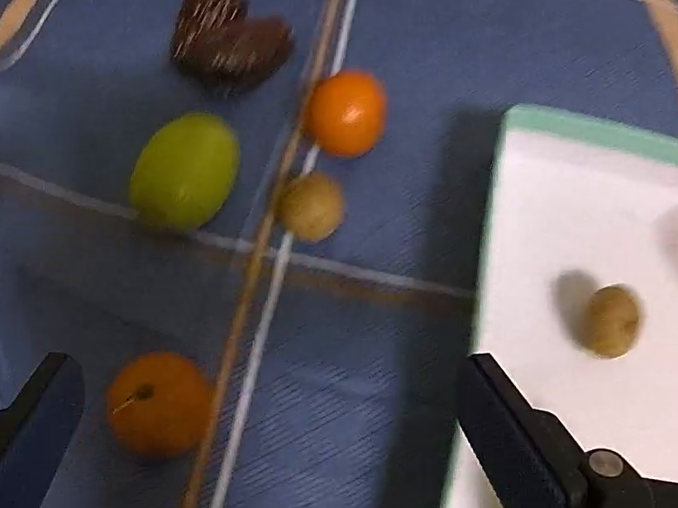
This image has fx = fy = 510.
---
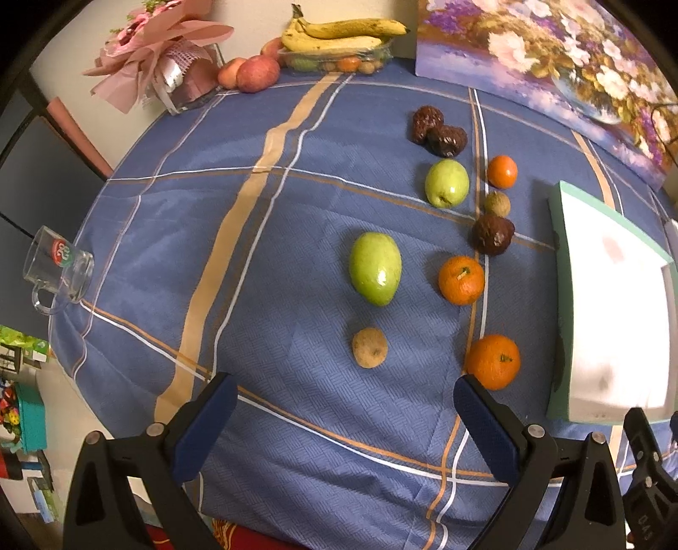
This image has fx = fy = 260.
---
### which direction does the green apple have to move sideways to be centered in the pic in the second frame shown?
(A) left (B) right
A

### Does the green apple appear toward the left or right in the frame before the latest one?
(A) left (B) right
A

